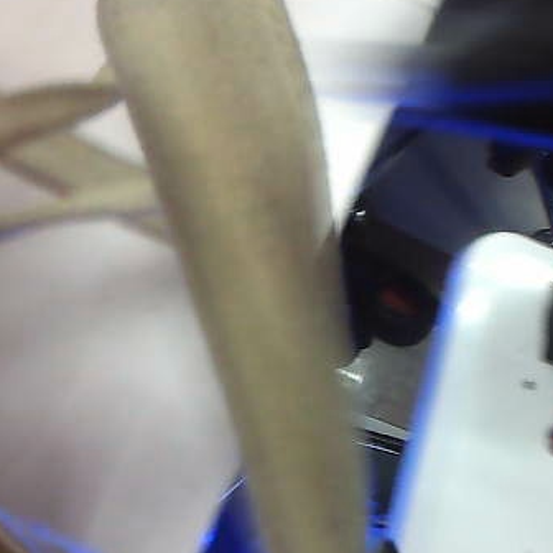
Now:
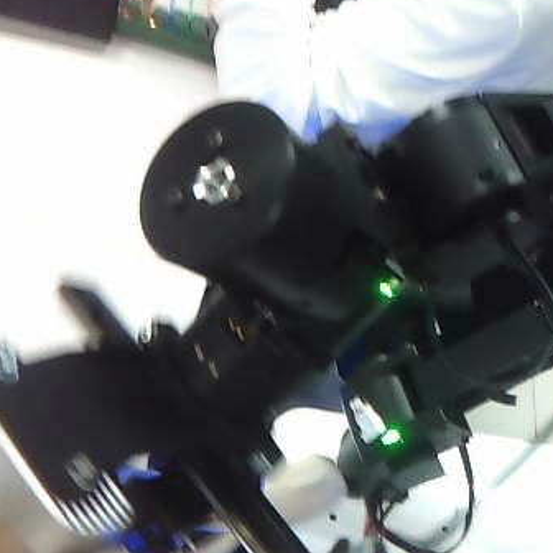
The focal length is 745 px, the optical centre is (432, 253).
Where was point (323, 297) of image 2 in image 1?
moved
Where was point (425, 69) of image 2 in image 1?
out of view
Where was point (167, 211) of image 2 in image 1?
moved
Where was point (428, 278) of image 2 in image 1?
moved
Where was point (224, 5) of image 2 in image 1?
out of view
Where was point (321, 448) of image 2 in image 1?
[526, 293]
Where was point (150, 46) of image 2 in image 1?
out of view
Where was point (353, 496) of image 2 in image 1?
out of view
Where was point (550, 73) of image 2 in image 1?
out of view
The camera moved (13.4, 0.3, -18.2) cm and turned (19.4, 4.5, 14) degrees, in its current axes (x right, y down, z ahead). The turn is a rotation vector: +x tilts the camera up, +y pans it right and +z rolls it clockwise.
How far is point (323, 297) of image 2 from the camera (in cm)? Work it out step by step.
Same point in image 1: it moved, so can't triangulate
Estimated depth ≈ 27.5 cm
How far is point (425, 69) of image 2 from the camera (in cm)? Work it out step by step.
Same point in image 1: out of view, so can't triangulate
Estimated depth ≈ 73.1 cm
